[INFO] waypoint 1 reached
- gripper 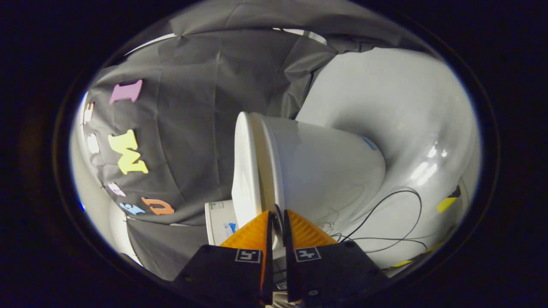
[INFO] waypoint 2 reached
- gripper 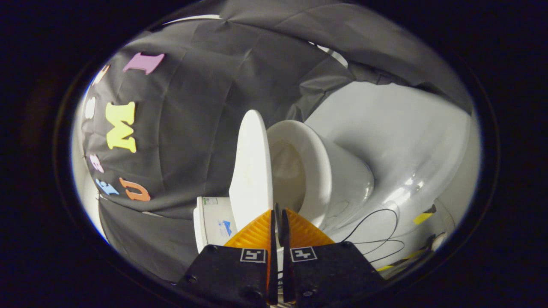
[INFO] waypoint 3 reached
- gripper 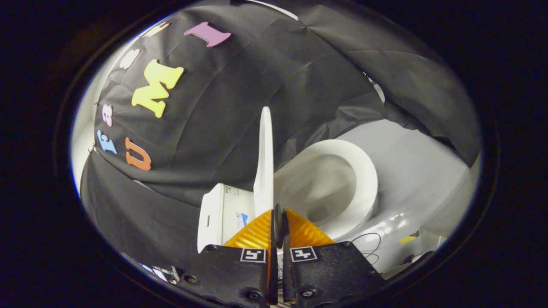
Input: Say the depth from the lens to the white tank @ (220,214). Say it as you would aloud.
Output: Four hundred nineteen millimetres
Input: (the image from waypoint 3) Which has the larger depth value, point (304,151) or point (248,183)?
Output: Point (248,183)
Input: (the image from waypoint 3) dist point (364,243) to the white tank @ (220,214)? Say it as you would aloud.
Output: Six hundred sixty-eight millimetres
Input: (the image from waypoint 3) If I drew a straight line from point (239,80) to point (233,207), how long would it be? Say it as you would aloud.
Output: Seven hundred eighty-seven millimetres
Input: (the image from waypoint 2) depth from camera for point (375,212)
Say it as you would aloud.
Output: Four hundred fifteen millimetres
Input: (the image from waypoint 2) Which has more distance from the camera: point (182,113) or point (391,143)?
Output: Point (182,113)
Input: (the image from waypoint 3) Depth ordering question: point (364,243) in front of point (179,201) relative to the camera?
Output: Yes
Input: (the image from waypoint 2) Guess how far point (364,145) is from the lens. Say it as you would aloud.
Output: Five hundred fifty-two millimetres
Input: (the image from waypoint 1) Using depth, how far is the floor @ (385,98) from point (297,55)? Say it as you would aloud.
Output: Five hundred eighty-six millimetres
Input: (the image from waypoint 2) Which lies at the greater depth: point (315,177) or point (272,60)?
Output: Point (272,60)
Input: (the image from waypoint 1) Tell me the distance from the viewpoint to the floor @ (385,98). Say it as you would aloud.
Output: Three hundred thirty-six millimetres
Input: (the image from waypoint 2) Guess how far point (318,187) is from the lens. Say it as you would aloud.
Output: Two hundred nineteen millimetres
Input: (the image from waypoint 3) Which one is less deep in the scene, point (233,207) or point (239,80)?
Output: Point (233,207)
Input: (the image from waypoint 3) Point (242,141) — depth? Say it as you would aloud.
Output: Nine hundred seventy-nine millimetres
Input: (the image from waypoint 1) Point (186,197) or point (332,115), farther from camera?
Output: Point (186,197)
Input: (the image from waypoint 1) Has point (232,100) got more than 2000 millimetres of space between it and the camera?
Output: No
